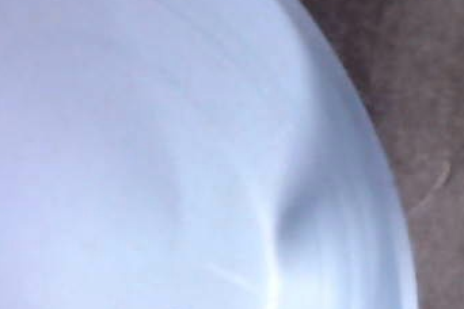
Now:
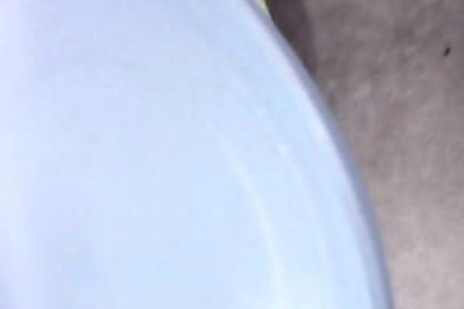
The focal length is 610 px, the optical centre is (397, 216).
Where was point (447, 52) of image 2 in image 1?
out of view
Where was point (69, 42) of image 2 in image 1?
out of view
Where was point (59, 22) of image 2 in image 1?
out of view
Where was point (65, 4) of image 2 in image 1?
out of view
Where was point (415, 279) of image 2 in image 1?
out of view
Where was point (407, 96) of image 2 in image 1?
out of view
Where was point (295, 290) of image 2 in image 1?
out of view
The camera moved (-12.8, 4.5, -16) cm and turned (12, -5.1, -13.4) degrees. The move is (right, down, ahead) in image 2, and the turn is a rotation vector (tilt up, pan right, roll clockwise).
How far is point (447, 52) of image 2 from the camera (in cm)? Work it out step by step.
Match in image 1: out of view, so can't triangulate
Depth by eye ~ 34.9 cm
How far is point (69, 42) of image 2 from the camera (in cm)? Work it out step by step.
Match in image 1: out of view, so can't triangulate
Depth by eye ~ 17.8 cm
